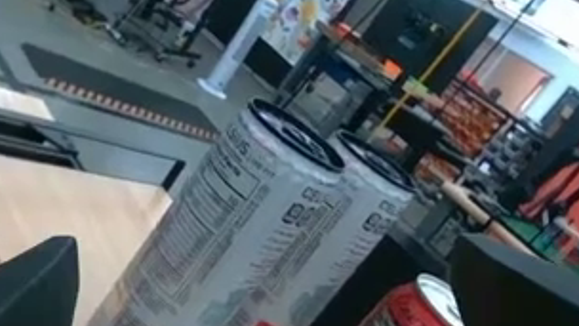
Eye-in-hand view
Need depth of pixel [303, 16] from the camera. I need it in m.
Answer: 5.41 m
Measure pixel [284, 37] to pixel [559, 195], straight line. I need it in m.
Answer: 2.78 m
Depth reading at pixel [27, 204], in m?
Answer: 0.39 m
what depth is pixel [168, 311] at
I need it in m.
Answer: 0.29 m
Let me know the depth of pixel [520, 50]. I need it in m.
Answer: 5.00 m
